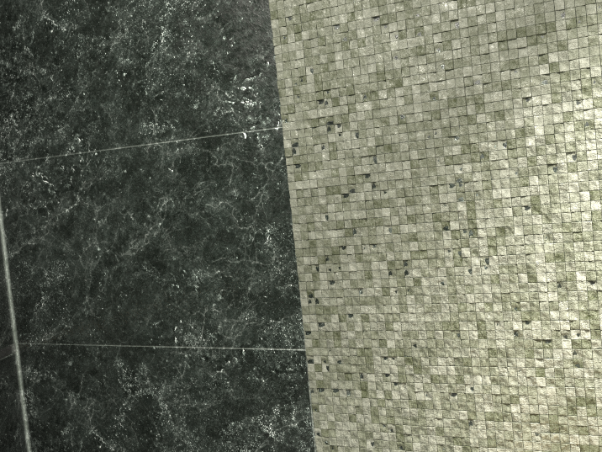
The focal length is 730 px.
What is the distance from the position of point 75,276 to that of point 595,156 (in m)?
1.50

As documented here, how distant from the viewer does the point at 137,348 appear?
6.96 ft

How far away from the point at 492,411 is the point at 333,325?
43 cm

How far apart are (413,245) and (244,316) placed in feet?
1.70

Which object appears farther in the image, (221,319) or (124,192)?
(124,192)

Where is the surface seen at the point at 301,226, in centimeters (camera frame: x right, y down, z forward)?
(0, 0, 180)

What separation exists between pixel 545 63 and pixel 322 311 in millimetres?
774

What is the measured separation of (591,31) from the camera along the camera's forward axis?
140 centimetres

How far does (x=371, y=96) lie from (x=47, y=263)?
3.80ft

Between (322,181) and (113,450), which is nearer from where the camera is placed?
(322,181)

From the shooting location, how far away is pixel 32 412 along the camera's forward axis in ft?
7.78

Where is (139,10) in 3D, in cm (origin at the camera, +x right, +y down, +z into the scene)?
(-42, -56, 201)

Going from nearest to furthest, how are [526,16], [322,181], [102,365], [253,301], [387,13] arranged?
[526,16] → [387,13] → [322,181] → [253,301] → [102,365]

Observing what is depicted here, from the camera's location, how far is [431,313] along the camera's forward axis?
5.38ft

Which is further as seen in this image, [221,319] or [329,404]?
[221,319]

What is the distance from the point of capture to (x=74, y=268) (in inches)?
87.4

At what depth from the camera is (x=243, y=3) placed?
6.02 feet

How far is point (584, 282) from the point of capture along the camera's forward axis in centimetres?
145

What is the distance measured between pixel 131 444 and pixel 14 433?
40 cm

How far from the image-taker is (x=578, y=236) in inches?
57.2

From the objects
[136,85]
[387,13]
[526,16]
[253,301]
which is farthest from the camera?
[136,85]

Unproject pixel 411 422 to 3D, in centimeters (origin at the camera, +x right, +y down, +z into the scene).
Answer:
(26, 46, 169)

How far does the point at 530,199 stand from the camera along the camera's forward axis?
1.50 meters
